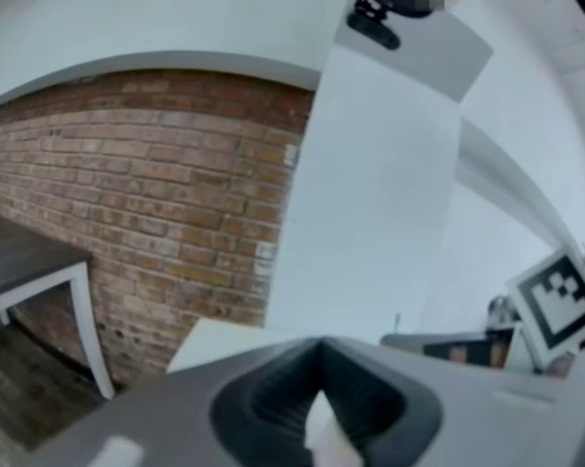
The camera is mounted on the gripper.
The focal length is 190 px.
Between the spot at pixel 399,309 and the spot at pixel 261,83, the more distant from the lens is the spot at pixel 261,83.
From the viewpoint of this photo, the spot at pixel 432,212 is 0.41 m away.
Checking the spot at pixel 386,303 against the spot at pixel 229,249, the farther from the camera turns out to be the spot at pixel 229,249.
Comparing how far the spot at pixel 436,132 and the spot at pixel 466,183 are from the camera, the farther is the spot at pixel 466,183.
The 3D distance between the spot at pixel 436,132 and the spot at pixel 399,309 comes to 0.48 m.
The distance separating the spot at pixel 261,83 and the spot at pixel 229,249 is roughly 0.53 m.
